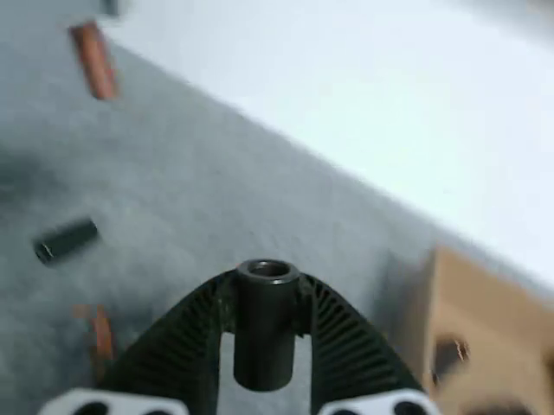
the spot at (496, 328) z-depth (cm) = 33.4
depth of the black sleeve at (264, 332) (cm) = 11.6
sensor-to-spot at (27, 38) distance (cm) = 46.2
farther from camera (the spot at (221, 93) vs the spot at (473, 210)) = spot at (221, 93)
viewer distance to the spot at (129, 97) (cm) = 43.8
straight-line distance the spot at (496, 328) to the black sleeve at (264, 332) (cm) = 29.4
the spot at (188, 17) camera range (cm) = 48.6
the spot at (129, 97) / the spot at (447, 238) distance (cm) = 38.9
